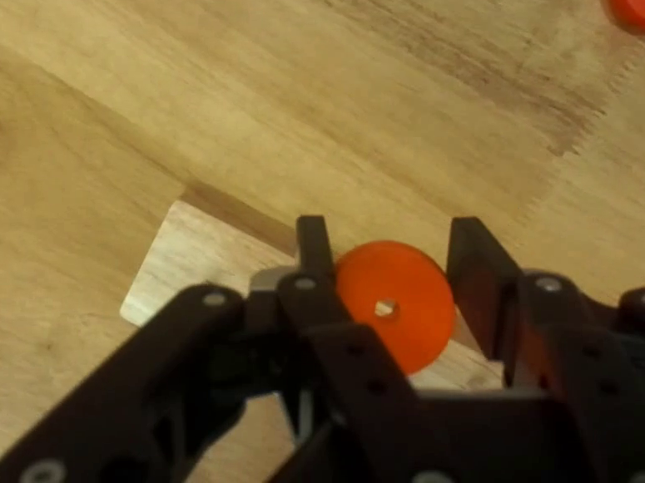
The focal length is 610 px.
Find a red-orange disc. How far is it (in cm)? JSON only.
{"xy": [407, 311], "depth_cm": 16.6}
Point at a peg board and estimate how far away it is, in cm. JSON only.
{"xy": [191, 247], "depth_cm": 24.3}
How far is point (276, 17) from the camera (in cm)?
24.4
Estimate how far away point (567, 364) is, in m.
0.094
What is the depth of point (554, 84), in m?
0.245
